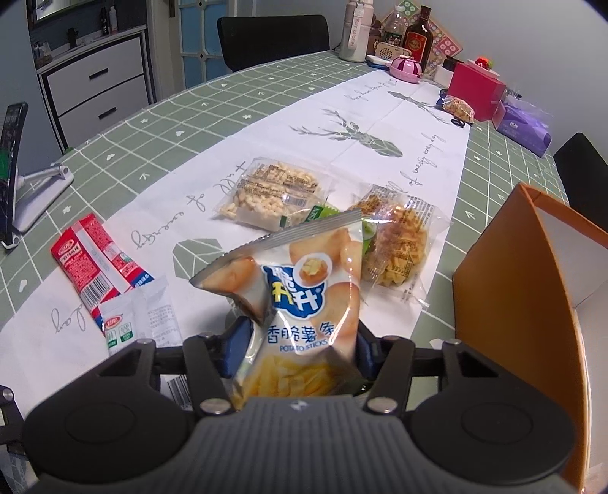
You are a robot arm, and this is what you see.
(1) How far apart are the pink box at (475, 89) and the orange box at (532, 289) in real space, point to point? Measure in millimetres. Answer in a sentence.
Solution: A string stretched from the pink box at (475, 89) to the orange box at (532, 289) would measure 639 mm.
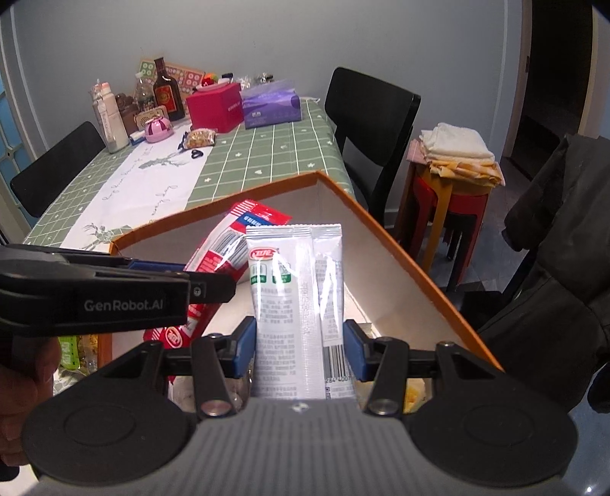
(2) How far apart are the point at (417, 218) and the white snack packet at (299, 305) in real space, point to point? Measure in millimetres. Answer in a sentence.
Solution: A string stretched from the point at (417, 218) to the white snack packet at (299, 305) would measure 915 mm.
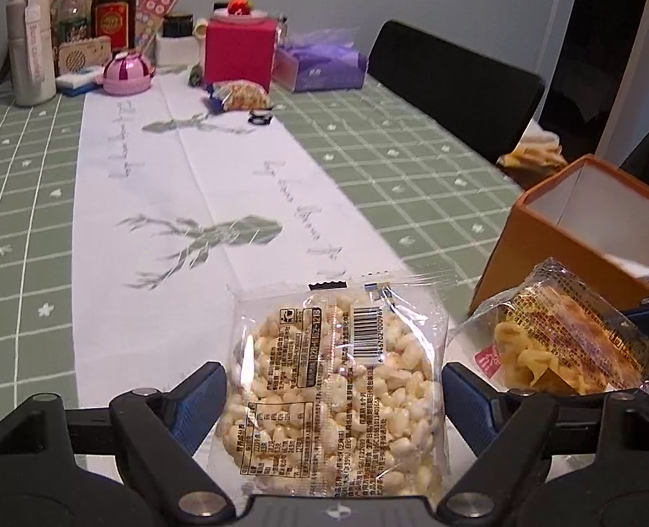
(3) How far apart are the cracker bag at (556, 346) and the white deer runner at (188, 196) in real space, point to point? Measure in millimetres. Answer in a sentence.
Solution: A string stretched from the cracker bag at (556, 346) to the white deer runner at (188, 196) would measure 393 mm.
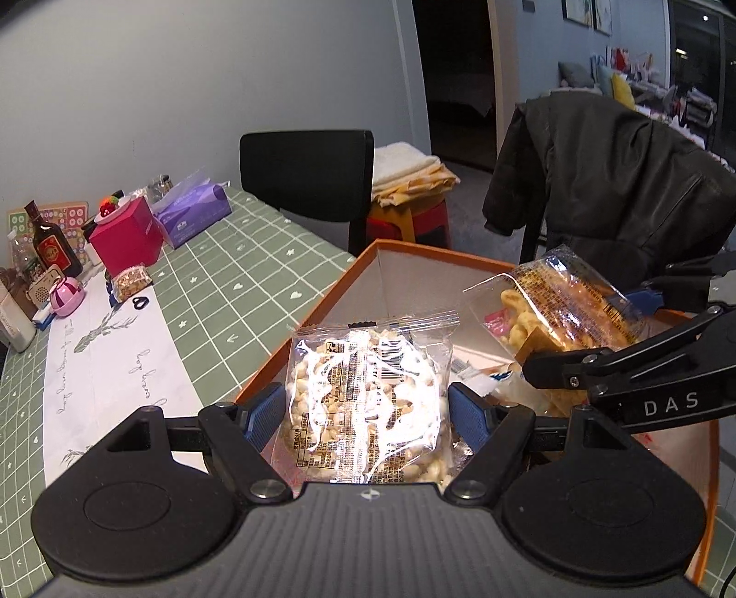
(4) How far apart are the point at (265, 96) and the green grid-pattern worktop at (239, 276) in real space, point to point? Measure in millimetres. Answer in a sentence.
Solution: A string stretched from the point at (265, 96) to the green grid-pattern worktop at (239, 276) would measure 682 mm.
